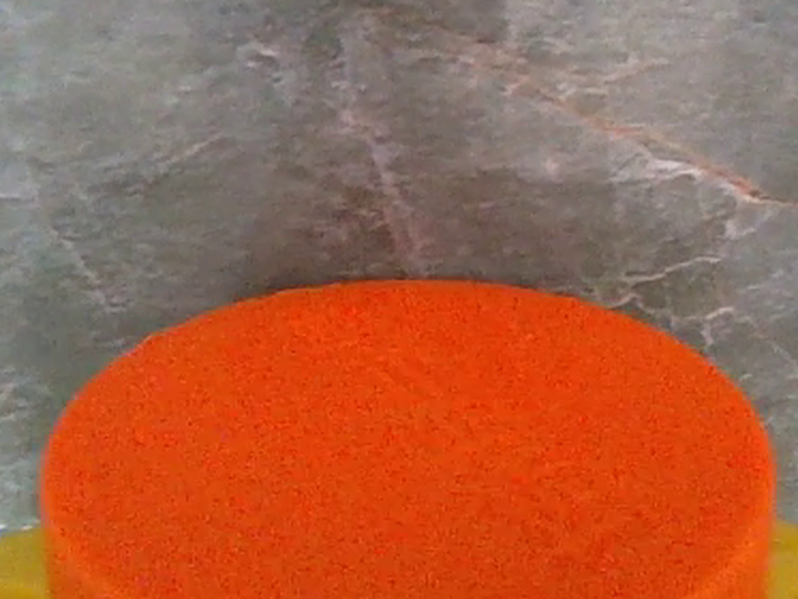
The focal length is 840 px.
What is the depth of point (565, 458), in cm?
6.2
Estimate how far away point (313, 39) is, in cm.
7.9
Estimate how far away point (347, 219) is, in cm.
8.4
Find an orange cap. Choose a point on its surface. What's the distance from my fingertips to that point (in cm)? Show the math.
Where the fingertips would meet: pixel (420, 536), depth ≈ 9.3 cm
Orange cap: pixel (388, 512), depth ≈ 5.7 cm
Ahead = object depth − fingertip depth = 5.7 − 9.3 = -3.6 cm
Right of the fingertips ≈ -0.2 cm
Down from the fingertips ≈ -1.5 cm
Total distance = √(ahead² + right² + down²) = √((-3.6)² + (-0.2)² + (-1.5)²) = 3.9 cm
